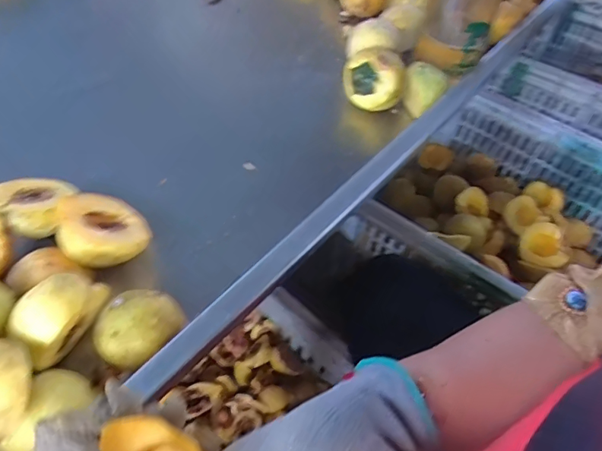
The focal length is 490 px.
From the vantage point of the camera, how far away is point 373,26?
24.31 inches

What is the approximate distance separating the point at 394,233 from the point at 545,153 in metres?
0.368

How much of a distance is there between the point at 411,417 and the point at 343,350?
0.288 m

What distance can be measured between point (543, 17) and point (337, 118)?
360 millimetres

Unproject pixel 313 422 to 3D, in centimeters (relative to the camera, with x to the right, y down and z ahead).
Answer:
(0.6, 9.0, 22.5)

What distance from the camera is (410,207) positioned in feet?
2.900

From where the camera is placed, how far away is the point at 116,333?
37.5 cm

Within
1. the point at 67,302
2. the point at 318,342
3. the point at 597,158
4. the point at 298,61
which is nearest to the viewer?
the point at 67,302

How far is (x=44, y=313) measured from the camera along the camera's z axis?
33.7cm

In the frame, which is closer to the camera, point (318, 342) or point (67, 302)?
point (67, 302)

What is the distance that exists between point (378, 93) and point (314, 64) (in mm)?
133

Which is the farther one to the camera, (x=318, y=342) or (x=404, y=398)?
(x=318, y=342)

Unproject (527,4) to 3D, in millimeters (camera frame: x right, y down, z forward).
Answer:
(341, -333, 726)

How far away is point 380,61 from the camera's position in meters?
0.547

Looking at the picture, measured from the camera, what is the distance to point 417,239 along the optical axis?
635 mm

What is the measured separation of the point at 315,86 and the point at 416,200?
0.311 meters

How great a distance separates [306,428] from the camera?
0.221 meters

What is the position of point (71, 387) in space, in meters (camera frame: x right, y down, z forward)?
(-0.163, 0.116, 0.354)

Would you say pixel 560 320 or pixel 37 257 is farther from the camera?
pixel 37 257

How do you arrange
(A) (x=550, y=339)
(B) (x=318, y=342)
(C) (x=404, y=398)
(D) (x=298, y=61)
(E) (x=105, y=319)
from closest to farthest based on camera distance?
(C) (x=404, y=398), (A) (x=550, y=339), (E) (x=105, y=319), (B) (x=318, y=342), (D) (x=298, y=61)

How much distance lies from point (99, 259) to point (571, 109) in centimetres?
86.6

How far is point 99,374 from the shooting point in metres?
0.375

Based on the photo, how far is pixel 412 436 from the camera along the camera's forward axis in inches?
9.86
